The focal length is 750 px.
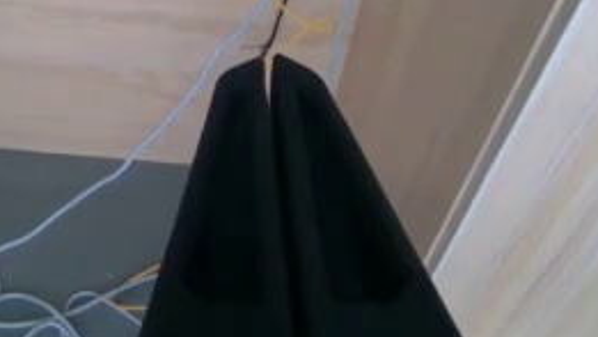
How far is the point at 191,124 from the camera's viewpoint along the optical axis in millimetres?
1229

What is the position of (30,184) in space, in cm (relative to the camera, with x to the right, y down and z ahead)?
(-43.8, 3.0, 121.9)

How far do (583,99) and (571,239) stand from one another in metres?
0.158

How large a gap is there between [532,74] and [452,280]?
233 mm

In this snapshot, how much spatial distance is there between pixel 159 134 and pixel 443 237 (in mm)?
677

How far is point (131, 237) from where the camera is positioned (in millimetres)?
1188

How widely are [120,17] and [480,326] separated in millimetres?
620

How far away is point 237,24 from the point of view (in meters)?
1.055

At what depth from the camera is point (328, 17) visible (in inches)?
40.62

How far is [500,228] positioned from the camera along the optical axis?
2.018ft

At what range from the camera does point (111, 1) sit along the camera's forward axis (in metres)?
1.020

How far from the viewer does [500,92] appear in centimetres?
55.0

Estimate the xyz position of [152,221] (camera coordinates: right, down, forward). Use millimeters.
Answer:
(-237, 87, 1215)

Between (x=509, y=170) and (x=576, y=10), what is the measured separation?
14.2cm

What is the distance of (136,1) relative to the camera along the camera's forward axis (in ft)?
3.349

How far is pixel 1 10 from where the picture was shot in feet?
3.381

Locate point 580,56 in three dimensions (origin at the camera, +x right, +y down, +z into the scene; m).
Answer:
(0.165, -0.067, 0.478)
